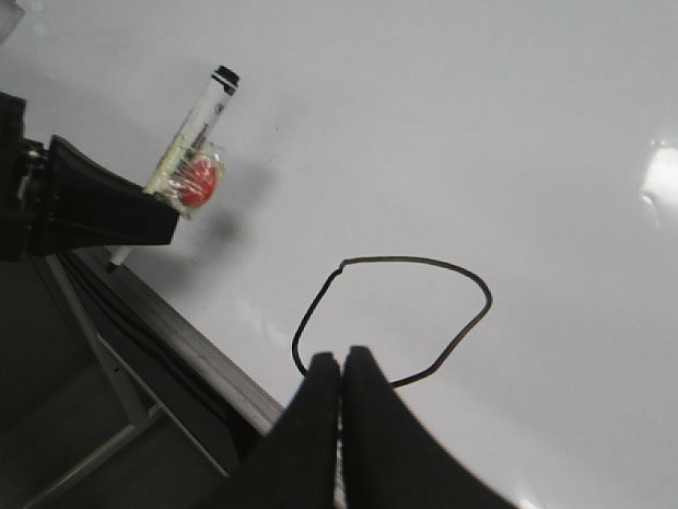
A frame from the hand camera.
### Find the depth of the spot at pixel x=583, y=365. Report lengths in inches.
10.0 inches

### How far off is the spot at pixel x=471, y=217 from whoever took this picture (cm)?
29.3 centimeters

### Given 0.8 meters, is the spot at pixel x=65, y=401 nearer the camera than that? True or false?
false

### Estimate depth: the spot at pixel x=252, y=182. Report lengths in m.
0.371 meters

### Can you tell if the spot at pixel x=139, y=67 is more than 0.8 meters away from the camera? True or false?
false

